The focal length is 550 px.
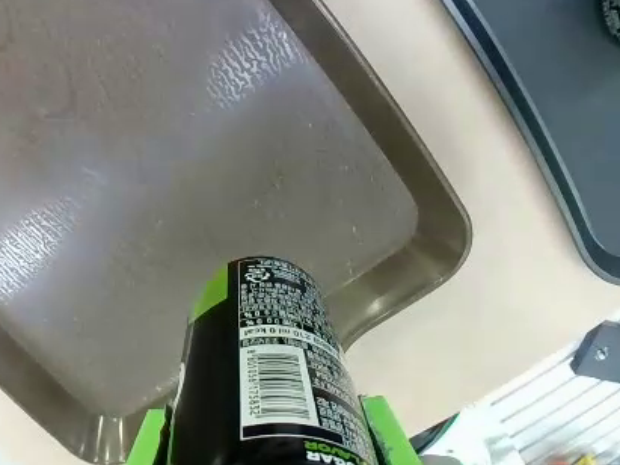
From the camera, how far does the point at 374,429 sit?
0.398 feet

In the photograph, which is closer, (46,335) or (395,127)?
(395,127)

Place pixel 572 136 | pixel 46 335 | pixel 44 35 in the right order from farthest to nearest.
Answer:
1. pixel 46 335
2. pixel 572 136
3. pixel 44 35

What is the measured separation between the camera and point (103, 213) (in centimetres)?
28.1

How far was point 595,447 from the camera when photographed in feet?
1.871

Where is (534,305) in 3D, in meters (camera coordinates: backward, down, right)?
(-0.317, 0.043, 0.140)

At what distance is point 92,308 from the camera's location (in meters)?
0.305

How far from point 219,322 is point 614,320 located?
0.501 metres

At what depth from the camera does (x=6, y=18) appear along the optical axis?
0.236 meters

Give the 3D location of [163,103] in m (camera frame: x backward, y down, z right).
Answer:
(-0.260, -0.065, -0.071)

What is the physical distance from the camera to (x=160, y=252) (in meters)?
0.292

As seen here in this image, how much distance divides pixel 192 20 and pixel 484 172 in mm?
168

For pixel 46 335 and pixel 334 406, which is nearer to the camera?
pixel 334 406

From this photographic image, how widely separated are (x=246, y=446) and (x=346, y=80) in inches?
7.87

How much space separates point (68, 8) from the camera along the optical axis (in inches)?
9.35

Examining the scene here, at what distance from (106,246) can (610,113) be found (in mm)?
291

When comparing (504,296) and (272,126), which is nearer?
(272,126)

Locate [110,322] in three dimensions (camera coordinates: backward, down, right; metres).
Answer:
(-0.309, 0.053, -0.119)

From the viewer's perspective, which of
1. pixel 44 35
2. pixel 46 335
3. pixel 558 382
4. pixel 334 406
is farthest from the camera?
pixel 558 382

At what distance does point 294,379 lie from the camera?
0.115 metres

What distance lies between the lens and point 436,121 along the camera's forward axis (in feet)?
0.892

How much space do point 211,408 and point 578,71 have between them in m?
0.254

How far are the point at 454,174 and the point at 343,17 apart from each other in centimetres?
9.9
